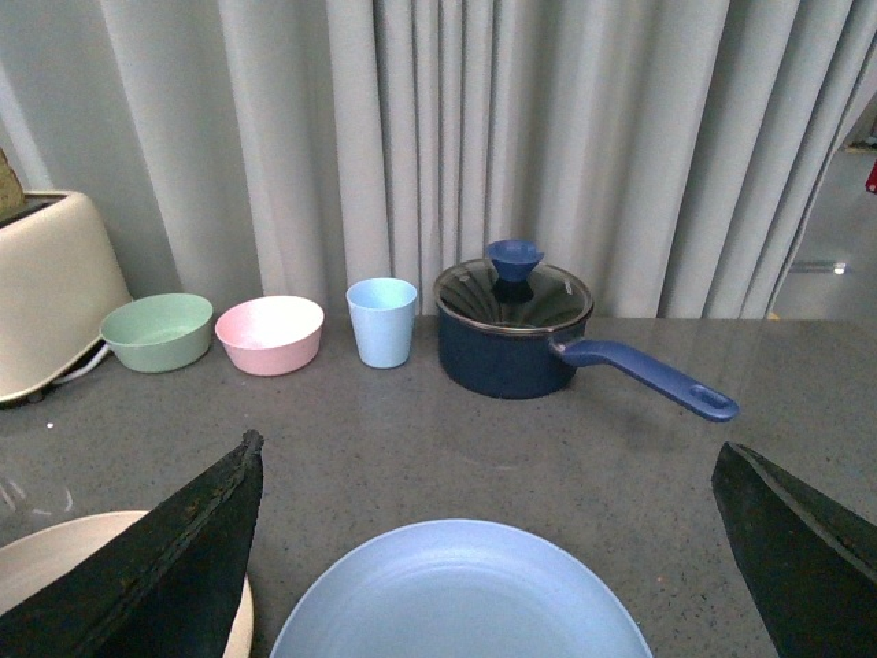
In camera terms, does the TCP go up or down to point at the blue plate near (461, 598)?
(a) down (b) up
a
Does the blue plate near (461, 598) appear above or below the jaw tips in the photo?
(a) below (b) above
a
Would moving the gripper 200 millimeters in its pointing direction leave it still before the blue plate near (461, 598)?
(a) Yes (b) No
b
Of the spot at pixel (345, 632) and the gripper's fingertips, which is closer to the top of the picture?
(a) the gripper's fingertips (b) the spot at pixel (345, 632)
a
